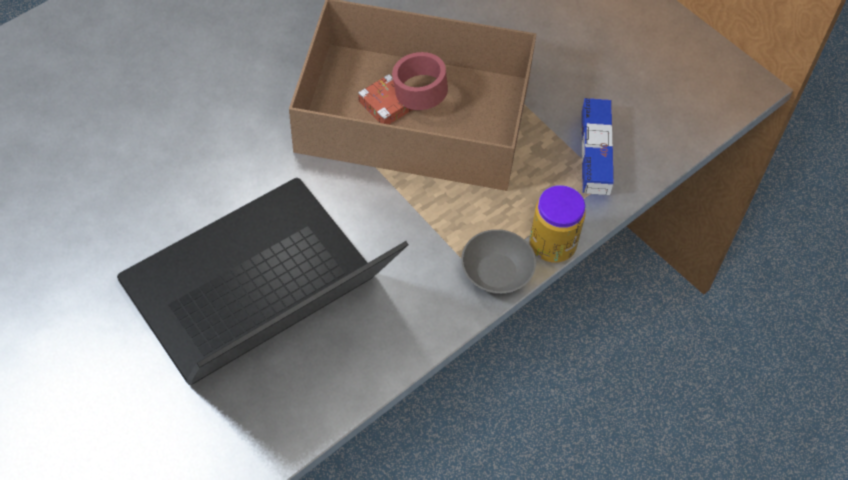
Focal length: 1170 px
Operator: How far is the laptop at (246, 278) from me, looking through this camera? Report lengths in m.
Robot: About 1.90m
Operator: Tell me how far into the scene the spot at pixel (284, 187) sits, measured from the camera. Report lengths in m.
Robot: About 2.00m
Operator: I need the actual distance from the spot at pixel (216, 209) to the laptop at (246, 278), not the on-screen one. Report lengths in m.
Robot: About 0.16m
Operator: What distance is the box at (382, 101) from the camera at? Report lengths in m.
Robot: About 2.08m
